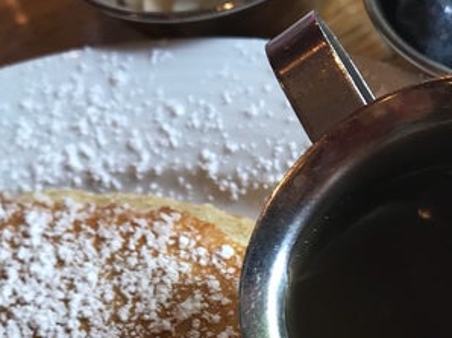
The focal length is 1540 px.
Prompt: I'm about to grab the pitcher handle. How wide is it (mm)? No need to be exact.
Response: ~11 mm

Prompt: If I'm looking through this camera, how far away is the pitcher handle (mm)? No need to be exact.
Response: ~235 mm

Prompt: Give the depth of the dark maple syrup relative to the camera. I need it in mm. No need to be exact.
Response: ~221 mm

